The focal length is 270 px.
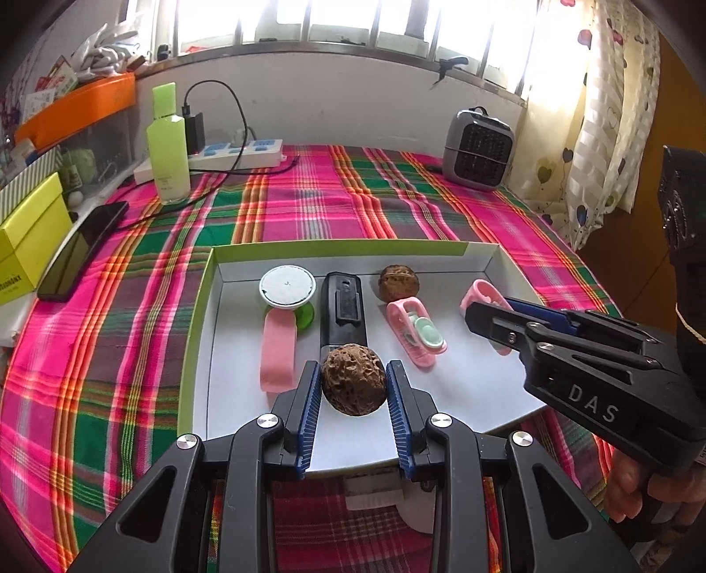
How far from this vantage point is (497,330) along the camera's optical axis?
0.125 m

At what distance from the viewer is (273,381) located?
0.433ft

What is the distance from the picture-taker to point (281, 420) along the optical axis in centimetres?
7.9

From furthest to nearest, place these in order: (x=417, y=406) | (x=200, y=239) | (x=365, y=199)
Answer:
(x=365, y=199) → (x=200, y=239) → (x=417, y=406)

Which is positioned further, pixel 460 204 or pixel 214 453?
pixel 460 204

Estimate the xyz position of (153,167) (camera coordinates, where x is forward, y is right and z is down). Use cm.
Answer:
(23.1, -23.7, -15.8)

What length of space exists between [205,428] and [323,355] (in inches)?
3.17

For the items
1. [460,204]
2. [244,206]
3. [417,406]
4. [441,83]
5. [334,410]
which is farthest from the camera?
[441,83]

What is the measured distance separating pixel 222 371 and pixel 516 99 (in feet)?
2.775

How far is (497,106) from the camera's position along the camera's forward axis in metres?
0.492

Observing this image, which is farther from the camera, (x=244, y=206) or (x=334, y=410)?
(x=244, y=206)

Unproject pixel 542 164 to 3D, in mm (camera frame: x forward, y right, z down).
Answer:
(517, 495, -355)

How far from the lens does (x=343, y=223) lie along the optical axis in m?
0.269

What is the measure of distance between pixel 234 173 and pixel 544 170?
72.1 cm

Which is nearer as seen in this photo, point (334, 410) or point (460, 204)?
point (334, 410)

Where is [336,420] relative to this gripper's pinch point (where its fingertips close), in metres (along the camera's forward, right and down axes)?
(0.009, -0.009, 0.032)

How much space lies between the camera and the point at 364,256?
0.671 feet

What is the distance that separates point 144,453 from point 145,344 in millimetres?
78

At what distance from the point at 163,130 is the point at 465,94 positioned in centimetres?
62.5

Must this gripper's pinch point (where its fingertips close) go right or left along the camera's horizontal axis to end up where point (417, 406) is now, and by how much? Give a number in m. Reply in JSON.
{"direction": "right", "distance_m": 0.022}

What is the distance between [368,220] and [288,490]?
0.254 m

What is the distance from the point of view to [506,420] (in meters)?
0.147

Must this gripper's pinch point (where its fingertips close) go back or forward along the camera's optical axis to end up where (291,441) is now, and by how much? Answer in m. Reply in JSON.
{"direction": "back", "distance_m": 0.058}

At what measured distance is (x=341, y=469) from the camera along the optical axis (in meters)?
0.093

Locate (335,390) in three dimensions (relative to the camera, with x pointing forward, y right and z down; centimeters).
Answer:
(10.7, -0.7, 3.7)

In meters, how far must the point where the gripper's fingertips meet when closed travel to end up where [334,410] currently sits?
0.032

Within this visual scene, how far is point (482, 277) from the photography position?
23.9 centimetres
